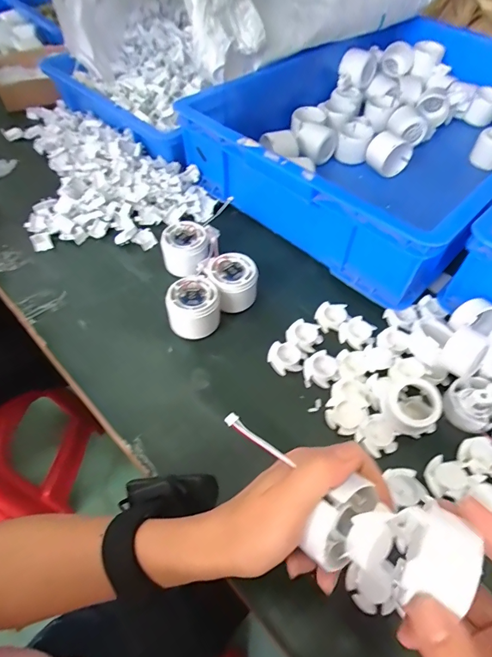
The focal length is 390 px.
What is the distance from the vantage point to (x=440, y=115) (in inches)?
29.43

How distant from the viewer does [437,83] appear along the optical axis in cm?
75.6

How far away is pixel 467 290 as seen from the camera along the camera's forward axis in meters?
0.45

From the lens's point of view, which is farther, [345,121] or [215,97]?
[345,121]

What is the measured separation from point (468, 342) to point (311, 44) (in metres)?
0.56

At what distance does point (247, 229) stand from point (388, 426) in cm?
34.4

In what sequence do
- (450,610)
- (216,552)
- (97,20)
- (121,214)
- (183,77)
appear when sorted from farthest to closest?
(97,20), (183,77), (121,214), (216,552), (450,610)

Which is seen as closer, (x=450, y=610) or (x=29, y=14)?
(x=450, y=610)

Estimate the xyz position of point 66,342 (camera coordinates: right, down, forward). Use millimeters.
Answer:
(-211, 17, 459)

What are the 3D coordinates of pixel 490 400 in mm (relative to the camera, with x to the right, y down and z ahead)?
(243, 72, 388)

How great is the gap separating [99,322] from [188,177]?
0.28 metres

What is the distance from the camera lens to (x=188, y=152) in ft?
1.96

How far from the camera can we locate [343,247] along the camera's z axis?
486 mm

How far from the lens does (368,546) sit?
208mm

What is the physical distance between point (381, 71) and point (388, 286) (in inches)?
20.35

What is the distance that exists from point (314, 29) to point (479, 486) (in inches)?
27.45

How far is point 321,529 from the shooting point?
21.6cm

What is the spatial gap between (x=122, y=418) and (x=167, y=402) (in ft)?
0.16

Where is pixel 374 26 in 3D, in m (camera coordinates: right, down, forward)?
(0.227, -0.532, 0.688)

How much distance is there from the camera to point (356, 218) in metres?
0.44

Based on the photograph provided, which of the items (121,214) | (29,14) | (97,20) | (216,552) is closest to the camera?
(216,552)

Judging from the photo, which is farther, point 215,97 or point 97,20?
point 97,20

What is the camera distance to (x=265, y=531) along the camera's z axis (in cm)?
20.6
